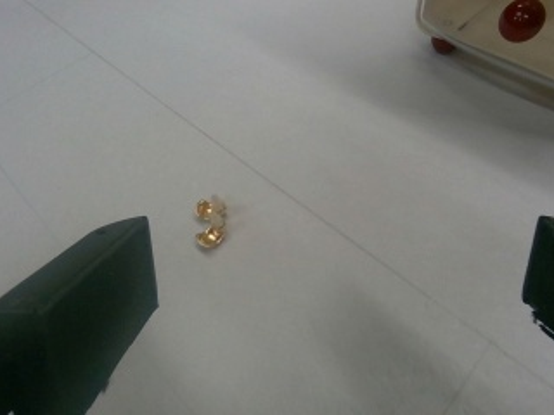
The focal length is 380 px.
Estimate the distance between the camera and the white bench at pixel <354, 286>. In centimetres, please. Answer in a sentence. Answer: Its depth is about 15.5 cm.
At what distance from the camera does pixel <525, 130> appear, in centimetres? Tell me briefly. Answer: Close to 18.6 cm.
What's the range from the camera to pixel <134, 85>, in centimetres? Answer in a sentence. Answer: It's roughly 24.9 cm from the lens.
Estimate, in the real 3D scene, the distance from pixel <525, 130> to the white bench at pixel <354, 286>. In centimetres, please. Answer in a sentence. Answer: They're about 12.5 cm apart.
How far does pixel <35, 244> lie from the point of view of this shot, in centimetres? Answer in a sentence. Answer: It's roughly 19.1 cm from the lens.
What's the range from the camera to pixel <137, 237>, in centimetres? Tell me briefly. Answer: About 8.3 cm.
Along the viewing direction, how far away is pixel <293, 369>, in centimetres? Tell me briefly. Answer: About 14.1 cm from the camera.
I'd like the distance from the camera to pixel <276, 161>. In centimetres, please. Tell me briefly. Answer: 19.8 cm from the camera.
